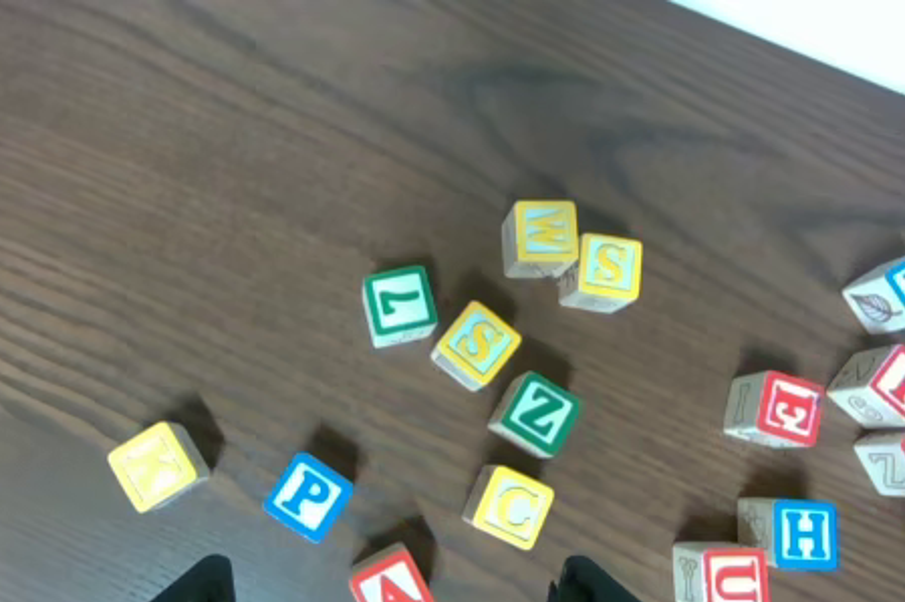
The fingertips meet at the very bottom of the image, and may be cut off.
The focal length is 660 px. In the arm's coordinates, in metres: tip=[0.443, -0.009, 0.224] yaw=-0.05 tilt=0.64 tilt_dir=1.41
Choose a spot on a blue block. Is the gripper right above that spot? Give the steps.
Blue block: at (307, 502)
Going straight down, the gripper lands at: (348, 515)
Gap right in the picture ≈ -0.019 m
Gap up in the picture ≈ 0.007 m
Picture right, in the arm's axes = (cos(yaw), sin(yaw)) = (cos(-0.05), sin(-0.05)) = (0.999, -0.050)
Picture up, in the arm's axes = (-sin(yaw), cos(yaw)) = (0.050, 0.999)
Move = gap right * picture right + gap up * picture up = -0.019 * (0.999, -0.050) + 0.007 * (0.050, 0.999) = (-0.019, 0.008) m
Target = tip + move = (0.443, -0.009) + (-0.019, 0.008) = (0.424, -0.001) m
Length of the move = sqrt((-0.019)^2 + 0.008^2) = 0.021 m
Lined up (within 0.02 m)? 0.021 >= 0.02, so no
